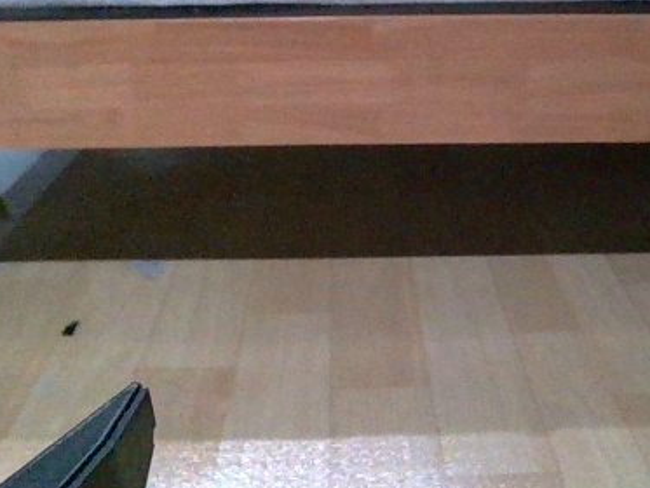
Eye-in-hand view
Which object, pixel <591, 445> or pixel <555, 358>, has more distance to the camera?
Pixel <555, 358>.

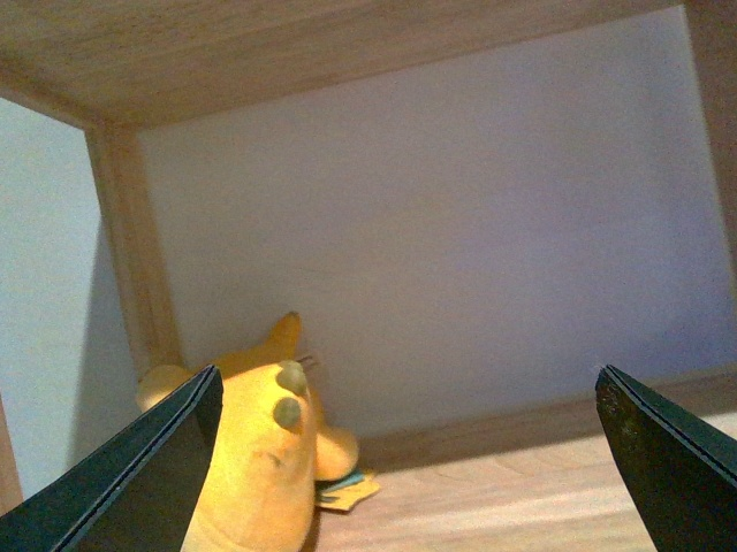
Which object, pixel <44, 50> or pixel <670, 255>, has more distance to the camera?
Pixel <670, 255>.

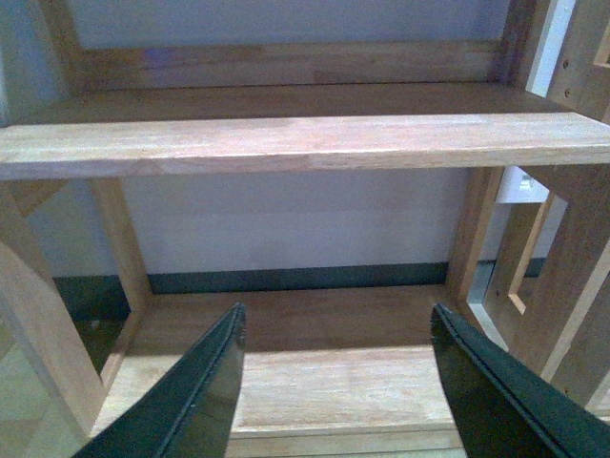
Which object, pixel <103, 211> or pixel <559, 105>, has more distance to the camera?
Pixel <103, 211>.

